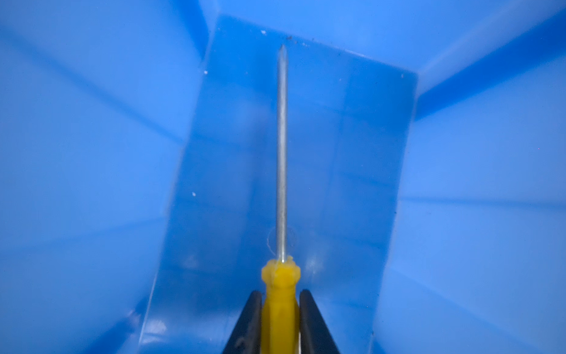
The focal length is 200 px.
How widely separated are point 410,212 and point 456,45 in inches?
3.08

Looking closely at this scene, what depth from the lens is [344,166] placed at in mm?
121

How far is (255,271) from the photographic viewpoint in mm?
115

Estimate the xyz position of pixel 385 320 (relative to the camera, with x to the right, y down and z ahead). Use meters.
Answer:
(0.055, 0.072, 0.109)

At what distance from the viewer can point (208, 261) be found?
11.3cm

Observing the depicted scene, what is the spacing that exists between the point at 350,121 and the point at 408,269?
8.1cm

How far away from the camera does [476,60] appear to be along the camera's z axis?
9.0 centimetres

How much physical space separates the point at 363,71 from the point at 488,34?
53 mm

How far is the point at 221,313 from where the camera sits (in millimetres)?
113

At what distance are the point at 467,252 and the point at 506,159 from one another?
0.034 metres

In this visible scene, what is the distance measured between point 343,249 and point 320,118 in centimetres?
7.3

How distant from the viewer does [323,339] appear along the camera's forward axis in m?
0.063

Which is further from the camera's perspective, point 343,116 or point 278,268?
point 343,116

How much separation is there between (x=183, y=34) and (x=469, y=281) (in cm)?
14.5

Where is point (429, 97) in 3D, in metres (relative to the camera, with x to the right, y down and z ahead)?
(0.080, -0.040, 0.114)

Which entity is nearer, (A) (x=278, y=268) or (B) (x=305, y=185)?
(A) (x=278, y=268)

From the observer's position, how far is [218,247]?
0.374 feet

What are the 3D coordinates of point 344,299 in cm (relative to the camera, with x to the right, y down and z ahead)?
(3.6, 6.7, 11.8)

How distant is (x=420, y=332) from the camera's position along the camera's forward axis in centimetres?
8.8

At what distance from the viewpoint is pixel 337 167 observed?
0.121 meters
